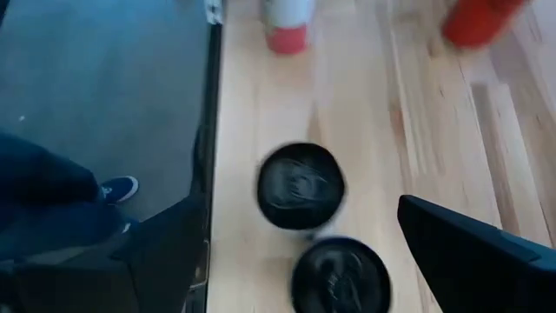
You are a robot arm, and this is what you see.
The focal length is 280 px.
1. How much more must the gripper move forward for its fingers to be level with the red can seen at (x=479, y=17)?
24.9 cm
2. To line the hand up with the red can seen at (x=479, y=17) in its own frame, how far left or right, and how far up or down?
Right 20.7 cm, up 9.1 cm
